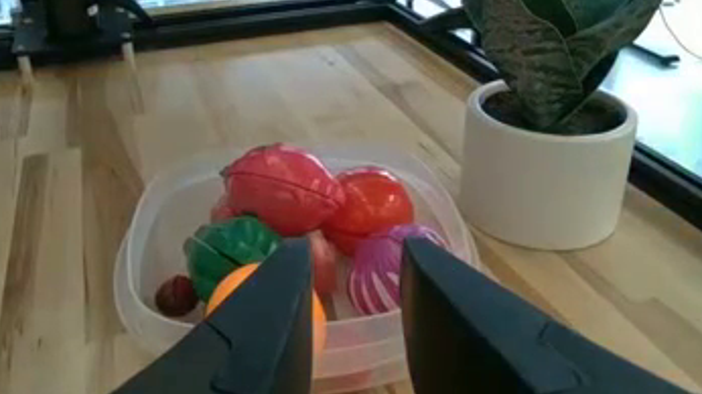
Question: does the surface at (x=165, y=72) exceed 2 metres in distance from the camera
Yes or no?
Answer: no

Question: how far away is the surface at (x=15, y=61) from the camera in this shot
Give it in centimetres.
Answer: 67.2 centimetres

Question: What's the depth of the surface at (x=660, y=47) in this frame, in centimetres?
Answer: 340.4 centimetres

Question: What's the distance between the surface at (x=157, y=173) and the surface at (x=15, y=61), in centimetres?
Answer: 31.9 centimetres

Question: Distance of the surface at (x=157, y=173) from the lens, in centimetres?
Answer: 47.7 centimetres

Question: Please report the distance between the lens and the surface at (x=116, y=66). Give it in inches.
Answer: 26.4 inches

